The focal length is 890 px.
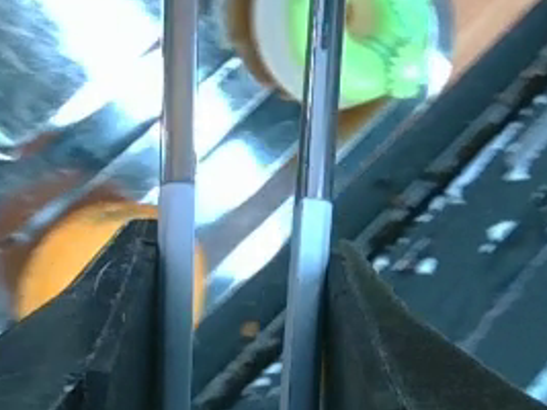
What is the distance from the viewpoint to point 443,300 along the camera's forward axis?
1.310 feet

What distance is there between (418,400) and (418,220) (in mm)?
308

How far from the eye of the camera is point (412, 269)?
38.7 cm

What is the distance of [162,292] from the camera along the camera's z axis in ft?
0.388

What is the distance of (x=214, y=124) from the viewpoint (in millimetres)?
320

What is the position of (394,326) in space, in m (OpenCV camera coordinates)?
(0.013, 0.014, 0.101)

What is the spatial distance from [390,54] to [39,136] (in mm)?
125

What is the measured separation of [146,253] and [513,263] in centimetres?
32.0

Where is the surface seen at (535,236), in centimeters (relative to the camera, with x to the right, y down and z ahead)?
(12.3, 1.4, 42.1)

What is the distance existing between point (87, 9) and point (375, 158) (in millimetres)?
153

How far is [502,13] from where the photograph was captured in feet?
1.250

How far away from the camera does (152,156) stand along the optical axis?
311 mm

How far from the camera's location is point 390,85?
31.5 cm

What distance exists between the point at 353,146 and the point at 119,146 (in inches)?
3.62

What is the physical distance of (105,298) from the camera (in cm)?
10.7

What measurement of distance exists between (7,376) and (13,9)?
214 mm

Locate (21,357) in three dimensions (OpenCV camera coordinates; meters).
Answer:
(-0.025, 0.015, 0.088)

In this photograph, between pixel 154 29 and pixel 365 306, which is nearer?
pixel 365 306

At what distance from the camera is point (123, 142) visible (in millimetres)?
304
